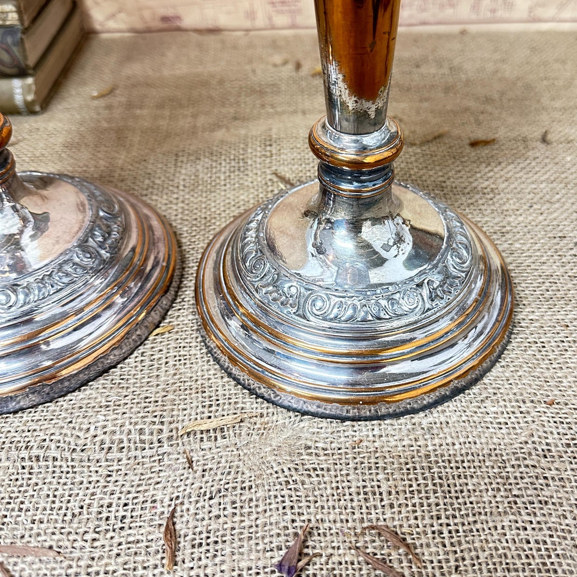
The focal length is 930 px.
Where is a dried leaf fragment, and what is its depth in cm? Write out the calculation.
Pixel: (216, 422)
Opposite edges: (178, 432), (259, 412)
Span in pixels = sqrt((259 - 178)^2 + (432 - 412)^2) = 83 px
Actual span: about 3.3 cm
Depth = focal length * actual span / span in pixels = 930 * 3.3 / 83 = 37.0 cm
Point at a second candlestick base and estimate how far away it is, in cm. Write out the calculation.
Pixel: (353, 301)
Opposite edges: (196, 296), (512, 309)
Span in pixels = sqrt((512 - 196)^2 + (309 - 296)^2) = 316 px
Actual span: about 12.5 cm
Depth = focal length * actual span / span in pixels = 930 * 12.5 / 316 = 36.8 cm
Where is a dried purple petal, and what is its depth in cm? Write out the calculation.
Pixel: (292, 556)
Opposite edges: (283, 574), (307, 524)
Span in pixels = sqrt((307 - 283)^2 + (574 - 524)^2) = 55 px
Actual span: about 1.9 cm
Depth = focal length * actual span / span in pixels = 930 * 1.9 / 55 = 32.1 cm
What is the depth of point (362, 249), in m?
0.366
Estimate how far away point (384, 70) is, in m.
0.333
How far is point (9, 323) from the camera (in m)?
0.364
